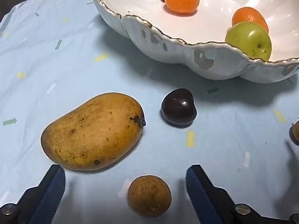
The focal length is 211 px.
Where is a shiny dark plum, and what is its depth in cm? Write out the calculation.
Position in the image: (178, 107)
Edges: (173, 90), (182, 127)
Span in pixels = sqrt((182 - 173)^2 + (127 - 90)^2) = 38 px
Actual span: about 3.0 cm
Distance = focal length * actual span / span in pixels = 211 * 3.0 / 38 = 16.7 cm
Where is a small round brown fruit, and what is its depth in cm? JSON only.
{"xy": [149, 196], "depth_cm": 11.6}
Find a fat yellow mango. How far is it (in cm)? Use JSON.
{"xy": [93, 131], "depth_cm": 13.2}
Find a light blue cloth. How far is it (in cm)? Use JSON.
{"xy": [73, 52], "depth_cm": 22.5}
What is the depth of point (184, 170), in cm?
14.3
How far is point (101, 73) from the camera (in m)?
0.204
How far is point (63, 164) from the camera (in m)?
0.134
